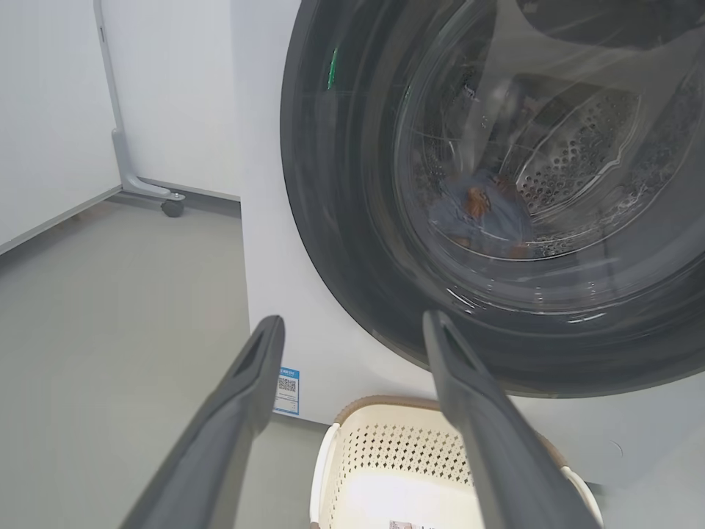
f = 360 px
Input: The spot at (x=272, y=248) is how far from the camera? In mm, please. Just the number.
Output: 390
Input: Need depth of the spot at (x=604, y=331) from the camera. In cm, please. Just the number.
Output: 34.5
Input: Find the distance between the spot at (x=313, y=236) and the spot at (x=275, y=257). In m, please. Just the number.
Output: 0.073
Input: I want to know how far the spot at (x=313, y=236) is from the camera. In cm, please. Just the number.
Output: 34.1
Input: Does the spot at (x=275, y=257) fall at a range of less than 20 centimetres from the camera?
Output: no
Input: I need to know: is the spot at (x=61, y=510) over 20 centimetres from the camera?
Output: yes
